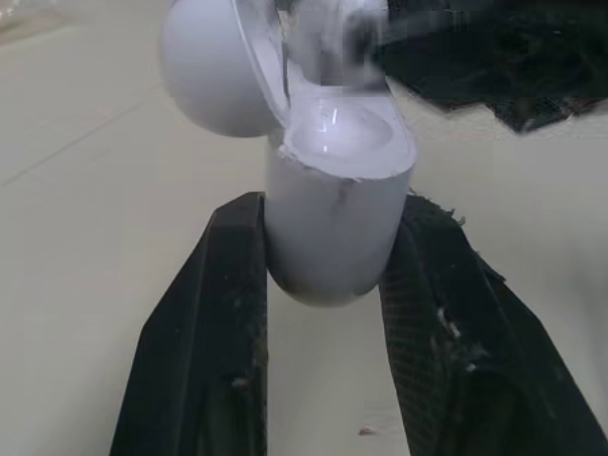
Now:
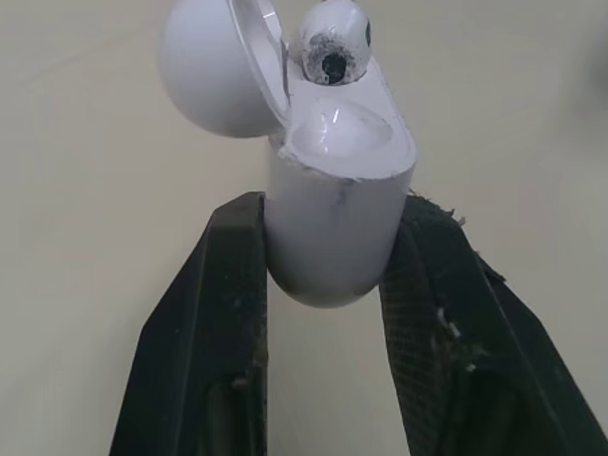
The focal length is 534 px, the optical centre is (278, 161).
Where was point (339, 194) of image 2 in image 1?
moved
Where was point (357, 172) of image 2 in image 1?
moved
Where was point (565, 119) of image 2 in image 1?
hidden
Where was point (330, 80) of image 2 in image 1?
moved
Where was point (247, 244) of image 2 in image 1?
on the gripper
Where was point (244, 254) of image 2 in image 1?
on the gripper
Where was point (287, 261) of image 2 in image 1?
on the gripper
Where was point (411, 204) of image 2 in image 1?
on the gripper
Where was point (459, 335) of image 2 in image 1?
on the gripper
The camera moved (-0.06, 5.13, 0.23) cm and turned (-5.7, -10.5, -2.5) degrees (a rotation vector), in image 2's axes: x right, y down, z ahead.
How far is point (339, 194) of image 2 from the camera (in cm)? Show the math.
In image 1: it moved, so can't triangulate
Depth by eye ≈ 6.7 cm
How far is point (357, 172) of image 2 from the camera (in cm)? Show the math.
In image 1: it moved, so can't triangulate
Depth by eye ≈ 6.6 cm
